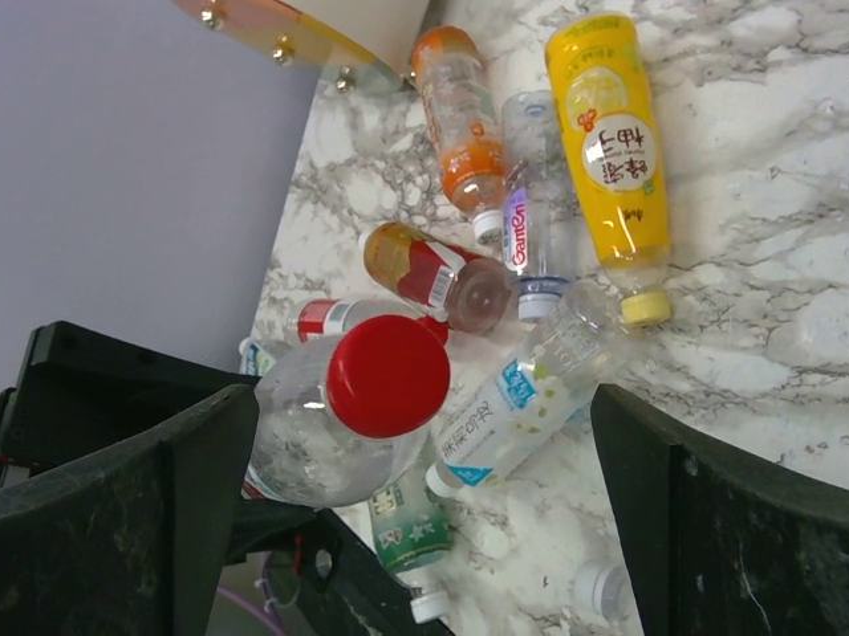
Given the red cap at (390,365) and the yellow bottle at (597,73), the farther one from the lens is the yellow bottle.
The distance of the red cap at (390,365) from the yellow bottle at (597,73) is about 0.32 m.
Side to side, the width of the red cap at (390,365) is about 0.03 m.
